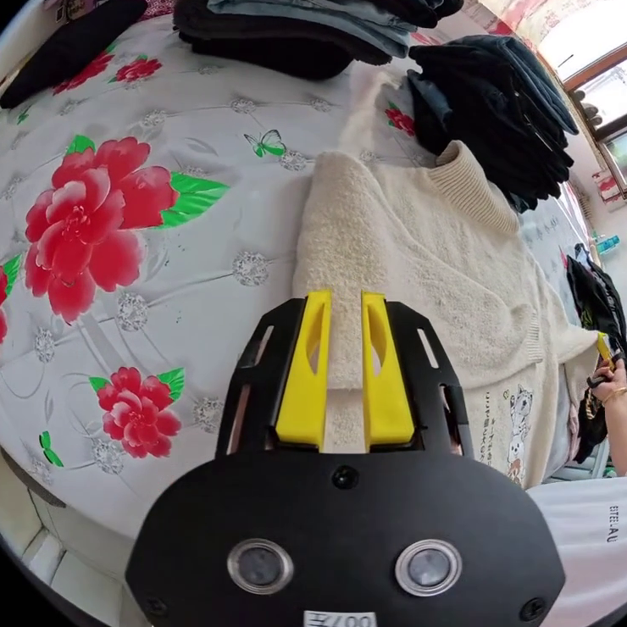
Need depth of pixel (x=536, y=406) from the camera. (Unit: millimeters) 340 mm
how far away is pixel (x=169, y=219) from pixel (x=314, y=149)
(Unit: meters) 0.211 m
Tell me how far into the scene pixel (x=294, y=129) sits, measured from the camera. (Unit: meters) 0.277 m
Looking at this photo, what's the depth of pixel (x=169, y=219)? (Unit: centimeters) 21.7 cm
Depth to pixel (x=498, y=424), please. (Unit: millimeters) 299 mm
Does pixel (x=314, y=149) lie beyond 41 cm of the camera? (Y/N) N
